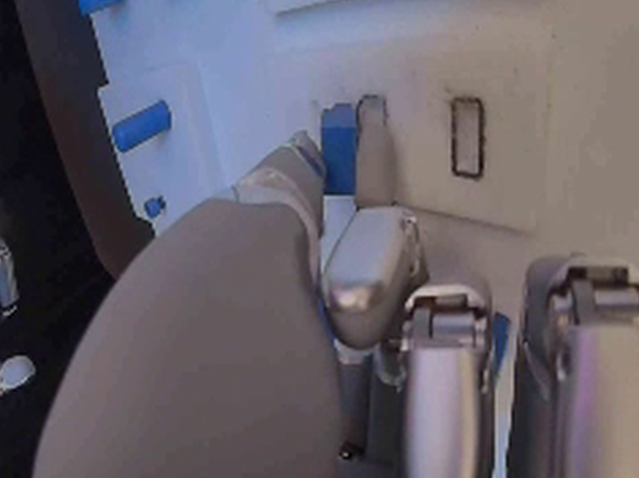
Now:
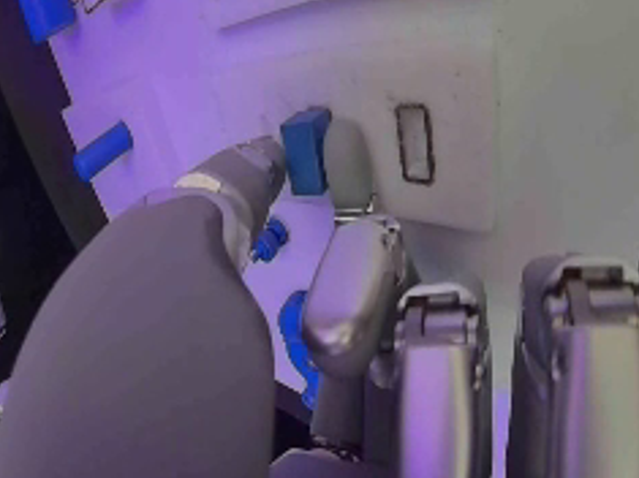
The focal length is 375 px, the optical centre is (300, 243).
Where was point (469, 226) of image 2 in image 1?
[512, 225]
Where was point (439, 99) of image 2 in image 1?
[494, 95]
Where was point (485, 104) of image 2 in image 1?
[537, 104]
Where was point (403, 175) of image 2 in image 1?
[453, 168]
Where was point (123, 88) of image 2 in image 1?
[167, 68]
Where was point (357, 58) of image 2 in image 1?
[417, 50]
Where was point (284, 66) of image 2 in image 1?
[342, 54]
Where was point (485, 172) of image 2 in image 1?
[532, 171]
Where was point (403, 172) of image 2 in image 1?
[453, 166]
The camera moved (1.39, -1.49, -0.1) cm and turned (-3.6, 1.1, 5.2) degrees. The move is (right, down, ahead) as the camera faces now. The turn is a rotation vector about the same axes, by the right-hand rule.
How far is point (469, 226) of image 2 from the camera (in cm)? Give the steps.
Same point in image 1: (512, 225)
Lens distortion: too large to triangulate
Depth by eye ≈ 12.5 cm
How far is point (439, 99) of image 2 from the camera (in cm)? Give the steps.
Same point in image 1: (494, 95)
Lens distortion: too large to triangulate
Depth by eye ≈ 10.9 cm
